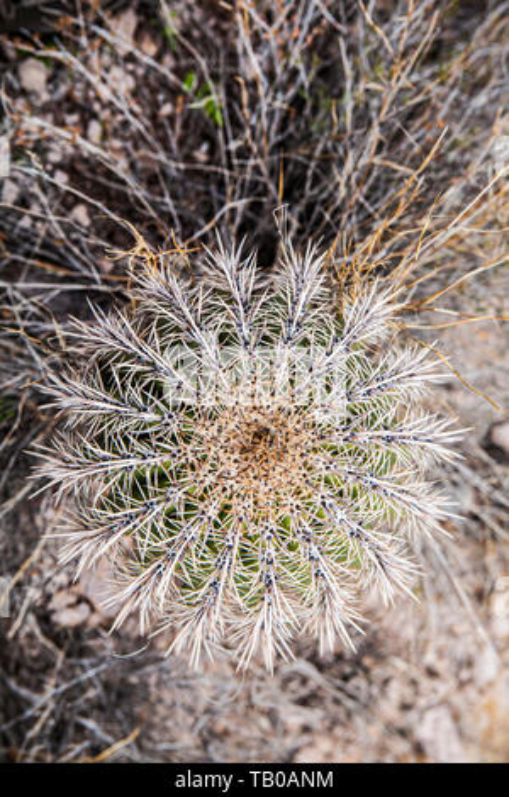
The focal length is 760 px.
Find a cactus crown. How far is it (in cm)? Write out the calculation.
Position in the image: (245, 451)
Endpoints: (201, 258), (289, 655)
Size in the image = sqrt((289 - 201)^2 + (655 - 258)^2) = 407 px
Physical size: about 27.0 cm
Distance from the camera = focal length * physical size / size in the image = 760 * 27.0 / 407 = 50.4 cm
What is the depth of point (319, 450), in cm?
49.2
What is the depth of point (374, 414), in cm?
53.0
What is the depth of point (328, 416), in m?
0.482
